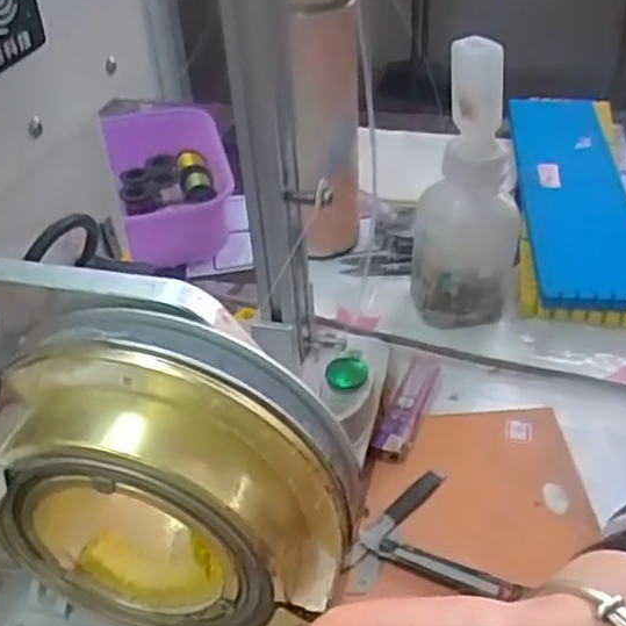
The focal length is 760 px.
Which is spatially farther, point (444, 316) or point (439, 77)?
point (439, 77)

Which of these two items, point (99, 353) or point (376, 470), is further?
point (376, 470)

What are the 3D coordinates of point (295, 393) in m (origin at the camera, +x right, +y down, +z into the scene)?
(-0.005, 0.023, 0.222)

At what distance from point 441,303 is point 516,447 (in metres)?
0.12

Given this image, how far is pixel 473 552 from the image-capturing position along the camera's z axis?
0.38 m

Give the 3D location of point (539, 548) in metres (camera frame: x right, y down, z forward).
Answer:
(0.114, 0.119, 0.383)

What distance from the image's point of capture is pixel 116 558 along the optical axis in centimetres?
24.9

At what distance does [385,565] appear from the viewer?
381 millimetres

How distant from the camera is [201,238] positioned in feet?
1.92

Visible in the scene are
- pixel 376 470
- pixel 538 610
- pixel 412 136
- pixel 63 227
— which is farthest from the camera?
pixel 412 136

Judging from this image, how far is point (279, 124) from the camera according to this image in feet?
1.27

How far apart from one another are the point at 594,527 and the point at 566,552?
0.072ft

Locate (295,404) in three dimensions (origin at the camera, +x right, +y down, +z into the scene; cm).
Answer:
(-0.5, 2.7, 22.2)

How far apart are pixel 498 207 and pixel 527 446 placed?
15.2 centimetres

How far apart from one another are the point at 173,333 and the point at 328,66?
1.096 feet

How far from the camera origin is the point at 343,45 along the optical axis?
0.49 metres

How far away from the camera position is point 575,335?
20.30 inches

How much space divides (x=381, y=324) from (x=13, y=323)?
31.6 centimetres

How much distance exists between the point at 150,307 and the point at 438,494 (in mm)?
244

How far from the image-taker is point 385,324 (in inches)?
20.72

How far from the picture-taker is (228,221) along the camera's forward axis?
0.59m

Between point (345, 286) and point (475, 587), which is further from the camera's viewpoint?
point (345, 286)

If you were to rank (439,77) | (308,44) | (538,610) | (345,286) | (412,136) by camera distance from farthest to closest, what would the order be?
(439,77)
(412,136)
(345,286)
(308,44)
(538,610)
